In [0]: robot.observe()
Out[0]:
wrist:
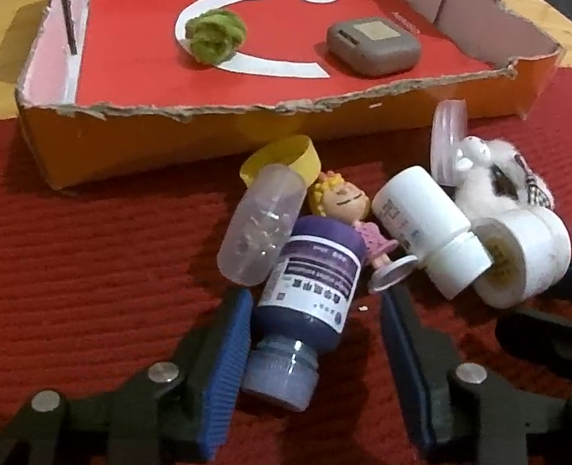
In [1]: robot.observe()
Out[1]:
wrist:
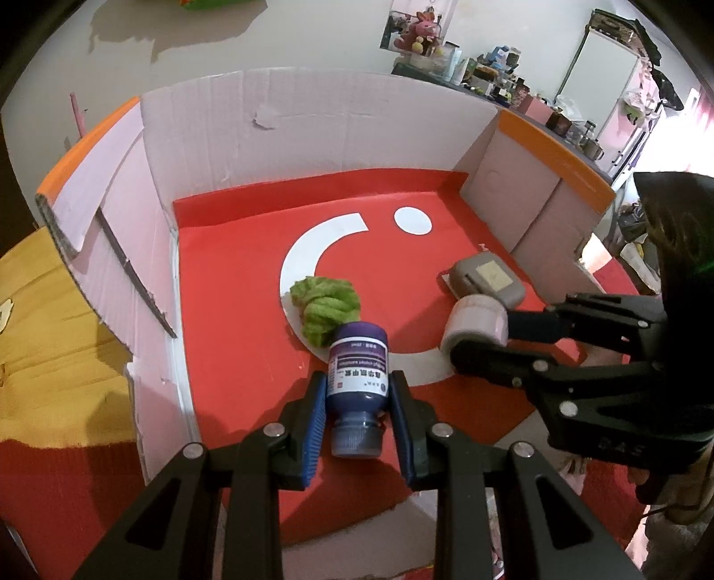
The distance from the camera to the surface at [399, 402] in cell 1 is 10 centimeters.
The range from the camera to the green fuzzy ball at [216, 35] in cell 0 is 19 centimeters.
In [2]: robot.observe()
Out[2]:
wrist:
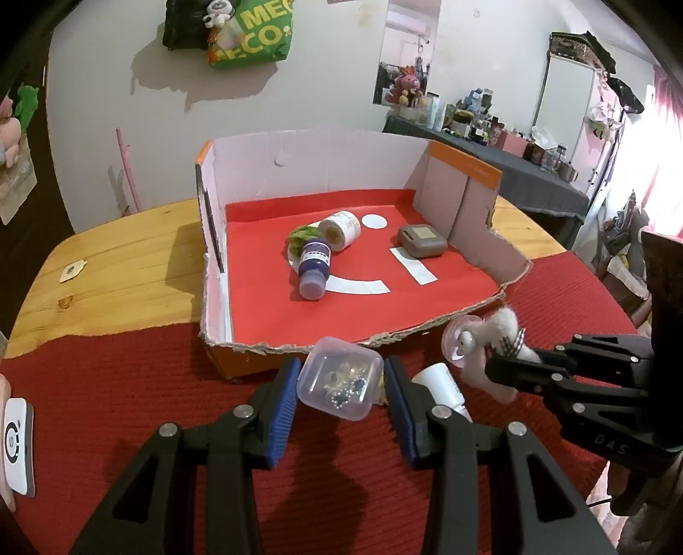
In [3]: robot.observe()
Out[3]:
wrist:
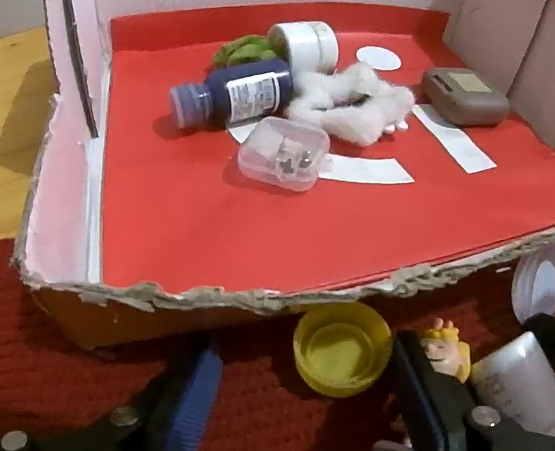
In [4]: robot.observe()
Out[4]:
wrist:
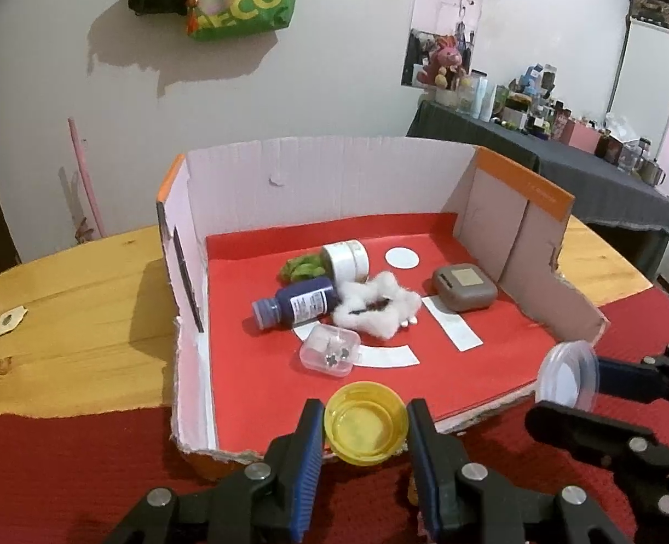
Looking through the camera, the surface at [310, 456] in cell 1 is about 7 centimeters away.
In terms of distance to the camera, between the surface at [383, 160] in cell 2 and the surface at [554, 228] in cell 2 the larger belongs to the surface at [554, 228] in cell 2.
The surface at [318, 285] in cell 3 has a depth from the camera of 13 centimeters.
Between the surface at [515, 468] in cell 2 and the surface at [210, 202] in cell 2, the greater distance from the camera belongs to the surface at [210, 202] in cell 2.
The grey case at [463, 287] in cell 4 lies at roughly 26 centimeters from the camera.
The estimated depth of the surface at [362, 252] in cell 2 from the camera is 28 centimeters.
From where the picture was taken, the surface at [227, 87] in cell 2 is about 79 centimeters away.
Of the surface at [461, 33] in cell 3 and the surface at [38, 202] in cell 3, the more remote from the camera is the surface at [461, 33] in cell 3.
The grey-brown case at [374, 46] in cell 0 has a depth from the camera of 21 centimeters.
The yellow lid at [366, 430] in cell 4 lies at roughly 11 centimeters from the camera.
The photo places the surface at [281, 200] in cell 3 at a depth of 16 centimeters.
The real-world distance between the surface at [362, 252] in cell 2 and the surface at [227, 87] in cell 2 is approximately 114 centimeters.
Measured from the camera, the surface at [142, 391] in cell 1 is 7 centimeters away.
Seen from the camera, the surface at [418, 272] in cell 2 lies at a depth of 26 centimeters.
